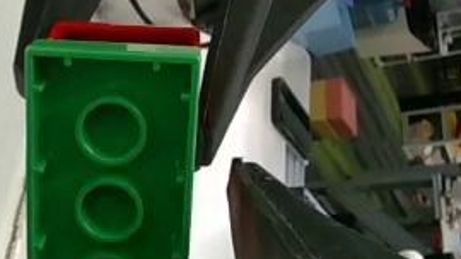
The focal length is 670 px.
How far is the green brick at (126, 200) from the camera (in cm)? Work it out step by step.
Actual size ≈ 3.1 cm
Endpoints: (28, 195), (190, 204)
Size in pixels = √((190 − 28)² + (204 − 195)²) = 162 px
Depth = focal length × actual size ÷ size in pixels = 670 × 3.1 ÷ 162 = 12.8 cm
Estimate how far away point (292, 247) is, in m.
0.094
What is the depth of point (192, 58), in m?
0.119
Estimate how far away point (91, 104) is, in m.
0.124
